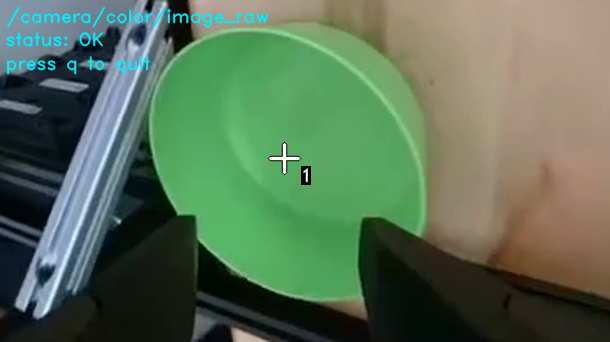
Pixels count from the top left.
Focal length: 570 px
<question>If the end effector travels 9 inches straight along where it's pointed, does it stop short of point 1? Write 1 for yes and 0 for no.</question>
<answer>0</answer>
